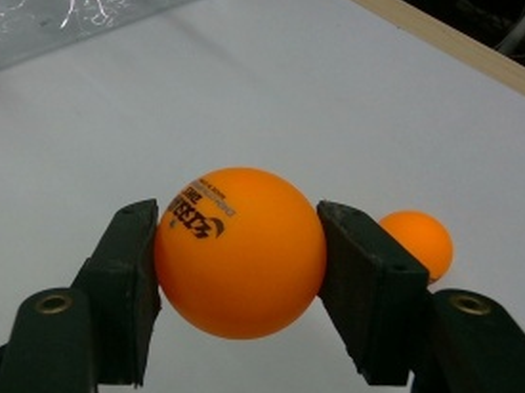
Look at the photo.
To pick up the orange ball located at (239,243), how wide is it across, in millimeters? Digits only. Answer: 34
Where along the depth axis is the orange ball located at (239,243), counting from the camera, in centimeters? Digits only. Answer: 7.4
